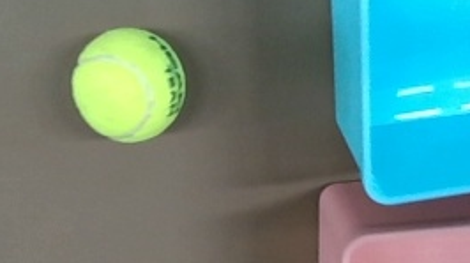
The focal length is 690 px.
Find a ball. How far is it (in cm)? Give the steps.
Position in the image: (126, 83)
Endpoints: (128, 29), (128, 142)
Size in the image = 142 − 29 = 113 px
Real size ≈ 6.3 cm
Depth = focal length × real size ÷ size in the image = 690 × 6.3 ÷ 113 = 38.5 cm
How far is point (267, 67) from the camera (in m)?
0.439
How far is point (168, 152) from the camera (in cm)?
45.9
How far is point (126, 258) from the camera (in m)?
0.491
